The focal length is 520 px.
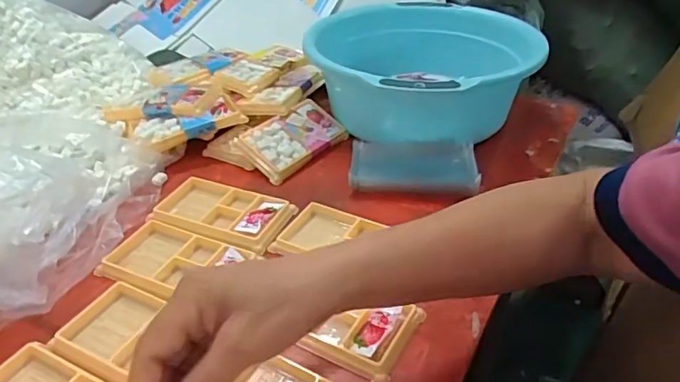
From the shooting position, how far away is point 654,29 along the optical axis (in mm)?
1086

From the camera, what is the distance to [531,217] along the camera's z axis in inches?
13.98

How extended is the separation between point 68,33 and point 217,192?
0.38 m

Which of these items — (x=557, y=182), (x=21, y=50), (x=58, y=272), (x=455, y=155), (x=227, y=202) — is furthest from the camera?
(x=21, y=50)

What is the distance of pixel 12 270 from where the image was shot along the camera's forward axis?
17.43 inches

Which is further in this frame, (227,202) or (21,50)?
(21,50)

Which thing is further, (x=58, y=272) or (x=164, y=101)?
(x=164, y=101)

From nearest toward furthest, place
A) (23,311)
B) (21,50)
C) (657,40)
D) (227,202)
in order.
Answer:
(23,311), (227,202), (21,50), (657,40)

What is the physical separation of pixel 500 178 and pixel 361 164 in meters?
0.16

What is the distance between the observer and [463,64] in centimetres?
75.7

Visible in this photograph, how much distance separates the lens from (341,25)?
0.73 m

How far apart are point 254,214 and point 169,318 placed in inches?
10.20

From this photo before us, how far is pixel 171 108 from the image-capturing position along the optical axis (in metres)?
0.62

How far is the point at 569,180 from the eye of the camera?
36.9 cm

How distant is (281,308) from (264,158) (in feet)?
1.13

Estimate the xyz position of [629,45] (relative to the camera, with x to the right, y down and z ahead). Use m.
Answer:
(0.624, -0.314, 1.125)

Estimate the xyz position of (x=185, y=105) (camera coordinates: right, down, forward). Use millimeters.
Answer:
(-184, -103, 623)

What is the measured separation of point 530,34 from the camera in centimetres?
68.5

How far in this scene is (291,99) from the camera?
0.67 m

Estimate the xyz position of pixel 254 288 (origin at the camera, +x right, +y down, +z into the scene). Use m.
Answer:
(-0.046, 0.052, 0.279)

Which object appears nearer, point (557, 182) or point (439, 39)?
point (557, 182)

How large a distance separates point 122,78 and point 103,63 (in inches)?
1.89

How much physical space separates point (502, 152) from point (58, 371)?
1.654ft
